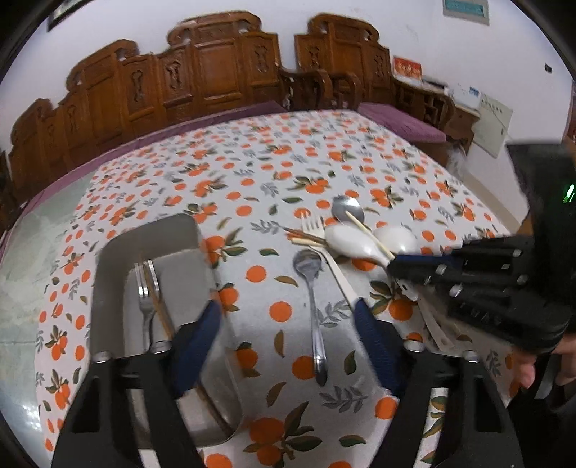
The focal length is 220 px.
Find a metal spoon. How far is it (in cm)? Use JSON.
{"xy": [342, 203], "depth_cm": 27.0}
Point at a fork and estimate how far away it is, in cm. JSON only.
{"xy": [313, 225], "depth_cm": 27.0}
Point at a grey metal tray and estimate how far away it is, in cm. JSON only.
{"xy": [169, 241], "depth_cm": 22.5}
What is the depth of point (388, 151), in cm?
42.3
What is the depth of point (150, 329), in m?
0.177
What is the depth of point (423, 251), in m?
0.241
